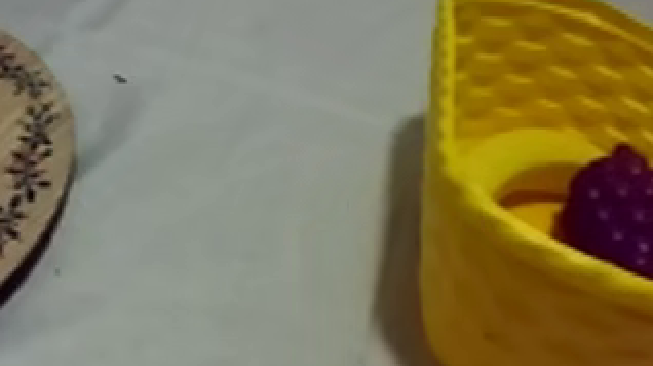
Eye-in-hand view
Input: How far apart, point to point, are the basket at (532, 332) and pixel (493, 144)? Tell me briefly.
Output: About 16.5 centimeters apart.
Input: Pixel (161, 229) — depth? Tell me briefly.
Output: About 37.0 centimeters from the camera.
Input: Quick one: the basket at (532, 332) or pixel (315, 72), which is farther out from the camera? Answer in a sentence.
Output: The farther one is pixel (315, 72).
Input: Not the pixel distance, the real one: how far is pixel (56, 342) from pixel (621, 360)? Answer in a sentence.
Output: It comes to 22.4 centimeters.
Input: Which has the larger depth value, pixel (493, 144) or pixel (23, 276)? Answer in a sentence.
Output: It would be pixel (493, 144).
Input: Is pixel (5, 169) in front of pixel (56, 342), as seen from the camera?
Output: no
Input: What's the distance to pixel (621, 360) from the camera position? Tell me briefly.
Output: Close to 28.2 centimeters.
